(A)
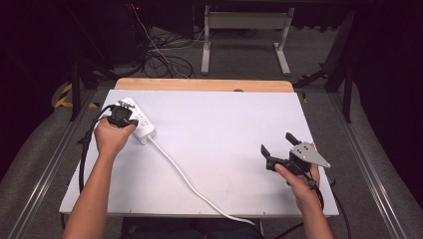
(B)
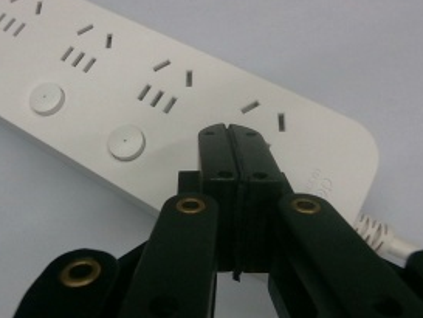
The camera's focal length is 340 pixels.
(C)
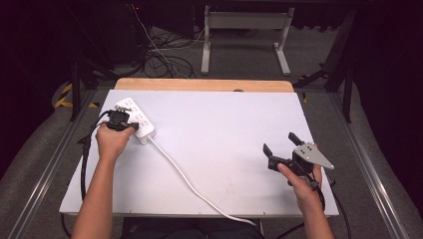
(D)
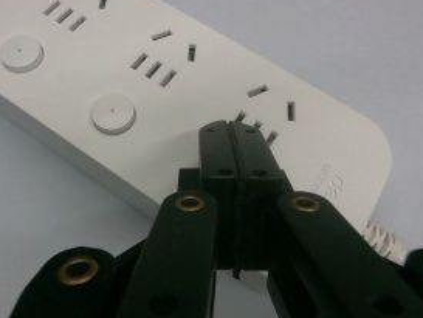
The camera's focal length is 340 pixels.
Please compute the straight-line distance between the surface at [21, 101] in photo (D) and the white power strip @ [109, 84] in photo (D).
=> around 3.1 centimeters
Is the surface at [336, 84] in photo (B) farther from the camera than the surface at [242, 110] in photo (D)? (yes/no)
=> yes
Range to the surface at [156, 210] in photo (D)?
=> around 11.4 centimeters
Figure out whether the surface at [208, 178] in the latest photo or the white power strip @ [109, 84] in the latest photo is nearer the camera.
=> the surface at [208, 178] in the latest photo
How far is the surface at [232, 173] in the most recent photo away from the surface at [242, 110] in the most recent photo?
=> around 4.3 centimeters
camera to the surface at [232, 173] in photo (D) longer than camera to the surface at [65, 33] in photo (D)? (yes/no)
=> no
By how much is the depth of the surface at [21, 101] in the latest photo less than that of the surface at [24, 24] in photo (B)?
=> 4.5 centimeters
